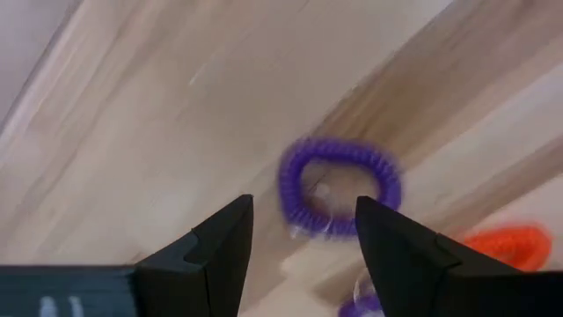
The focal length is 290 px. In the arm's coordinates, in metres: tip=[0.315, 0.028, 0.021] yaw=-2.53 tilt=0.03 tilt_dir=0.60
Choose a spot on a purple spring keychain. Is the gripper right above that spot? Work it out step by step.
Purple spring keychain: at (335, 151)
Going straight down, the gripper lands at: (308, 193)
Gap right in the image ~ 0.010 m
Gap up in the image ~ 0.020 m
Image right, in the arm's axes = (cos(yaw), sin(yaw)) = (cos(-2.53), sin(-2.53)) = (-0.819, -0.574)
Image up, in the arm's axes = (-sin(yaw), cos(yaw)) = (0.574, -0.819)
Move = gap right * image right + gap up * image up = 0.010 * (-0.819, -0.574) + 0.020 * (0.574, -0.819) = (0.003, -0.022) m
Target = tip + move = (0.315, 0.028) + (0.003, -0.022) = (0.318, 0.006) m
Distance to move = sqrt(0.003**2 + (-0.022)**2) = 0.022 m
Lined up (within 0.02 m)? 0.022 >= 0.02, so no
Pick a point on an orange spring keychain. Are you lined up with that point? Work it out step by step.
Orange spring keychain: at (516, 245)
Going straight down, the gripper lands at: (308, 193)
Gap right in the image ~ 0.092 m
Gap up in the image ~ -0.023 m
Image right, in the arm's axes = (cos(yaw), sin(yaw)) = (cos(-2.53), sin(-2.53)) = (-0.819, -0.574)
Image up, in the arm's axes = (-sin(yaw), cos(yaw)) = (0.574, -0.819)
Move = gap right * image right + gap up * image up = 0.092 * (-0.819, -0.574) + (-0.023) * (0.574, -0.819) = (-0.089, -0.034) m
Target = tip + move = (0.315, 0.028) + (-0.089, -0.034) = (0.226, -0.006) m
Distance to move = sqrt((-0.089)**2 + (-0.034)**2) = 0.095 m
Lined up (within 0.02 m)? 0.095 >= 0.02, so no
